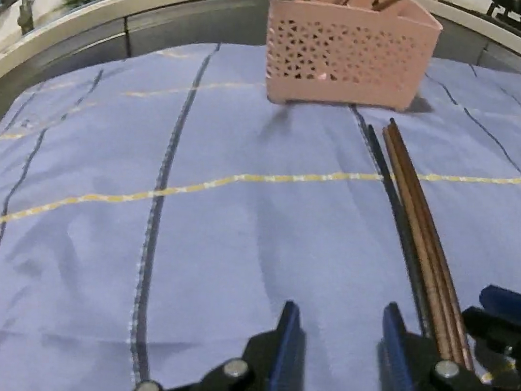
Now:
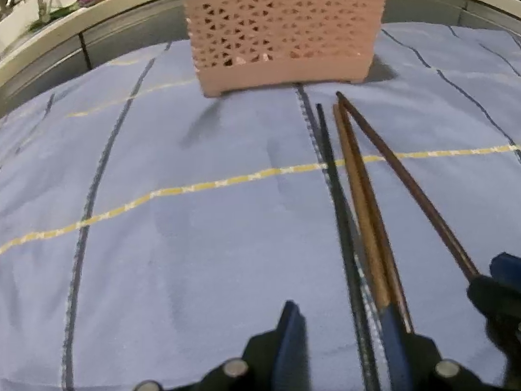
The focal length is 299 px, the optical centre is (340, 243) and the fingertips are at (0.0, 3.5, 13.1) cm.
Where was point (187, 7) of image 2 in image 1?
[272, 19]
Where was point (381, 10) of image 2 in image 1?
[431, 53]
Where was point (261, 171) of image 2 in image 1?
[333, 174]
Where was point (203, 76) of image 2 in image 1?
[273, 83]
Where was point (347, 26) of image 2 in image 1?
[402, 63]
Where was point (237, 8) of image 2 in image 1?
[317, 30]
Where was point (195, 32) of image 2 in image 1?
[276, 42]
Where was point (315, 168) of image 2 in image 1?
[376, 178]
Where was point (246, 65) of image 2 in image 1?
[315, 81]
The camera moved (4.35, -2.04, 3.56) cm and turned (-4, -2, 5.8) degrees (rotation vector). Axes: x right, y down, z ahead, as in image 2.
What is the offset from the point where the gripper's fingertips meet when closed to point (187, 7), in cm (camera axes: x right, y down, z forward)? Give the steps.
In image 1: (272, 19)
Lens distortion: too large to triangulate
Depth by eye ≈ 14.5 cm
Right of the camera ≈ -11.2 cm
Down from the camera ≈ -17.2 cm
From the fingertips = (right, down, depth) - fingertips = (-11.2, -17.2, 14.5) - (0.0, 3.5, 13.1) = (-11.2, -20.7, 1.4) cm
Between the fingers? no
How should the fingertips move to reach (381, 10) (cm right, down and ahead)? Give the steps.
In image 1: (431, 53)
Lens distortion: too large to triangulate
Depth by eye ≈ 19.0 cm
Right of the camera ≈ 3.4 cm
Down from the camera ≈ -19.2 cm
From the fingertips = (right, down, depth) - fingertips = (3.4, -19.2, 19.0) - (0.0, 3.5, 13.1) = (3.4, -22.7, 5.9) cm
Between the fingers? no
